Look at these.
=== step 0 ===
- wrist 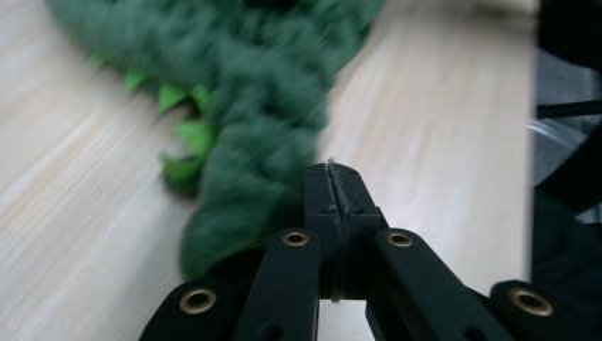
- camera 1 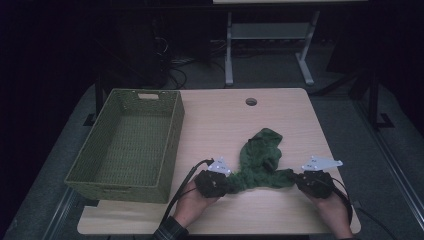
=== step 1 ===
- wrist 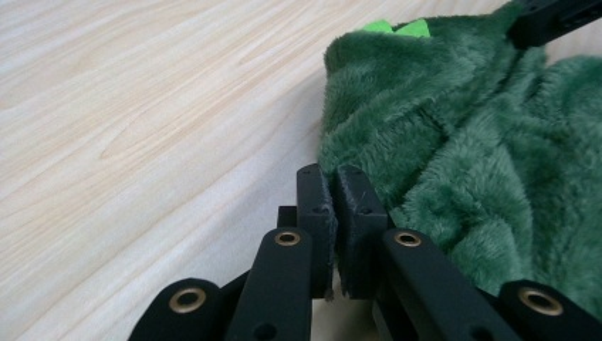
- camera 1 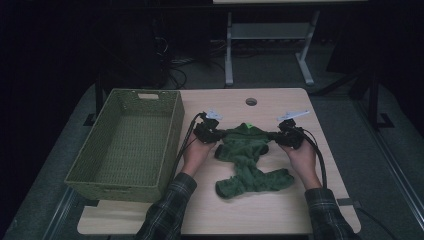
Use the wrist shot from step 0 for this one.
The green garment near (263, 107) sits 143 mm from the camera.
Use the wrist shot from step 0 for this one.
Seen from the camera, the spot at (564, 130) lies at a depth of 1287 mm.
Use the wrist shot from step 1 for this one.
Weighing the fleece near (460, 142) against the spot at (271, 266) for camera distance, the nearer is the spot at (271, 266).
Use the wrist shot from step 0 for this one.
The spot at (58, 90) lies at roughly 152 mm from the camera.
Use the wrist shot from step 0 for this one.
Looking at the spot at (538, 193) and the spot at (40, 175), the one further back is the spot at (538, 193).
